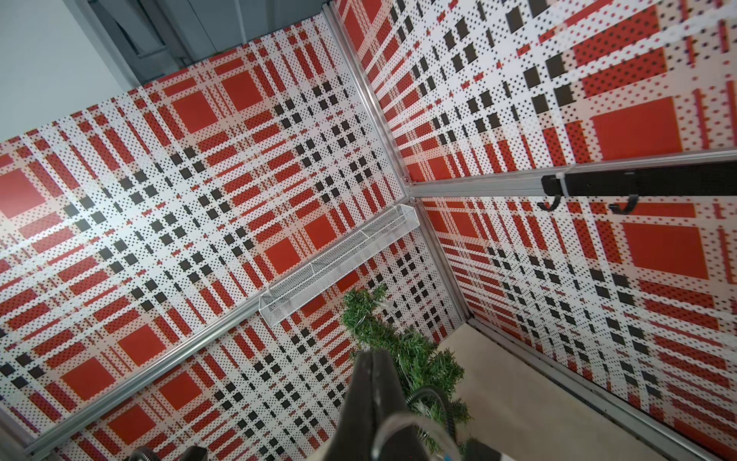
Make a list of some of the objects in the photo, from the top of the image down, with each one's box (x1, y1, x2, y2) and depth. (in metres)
white wire shelf: [259, 204, 420, 327]; 0.649 m
green artificial pine branch: [342, 284, 470, 453]; 0.435 m

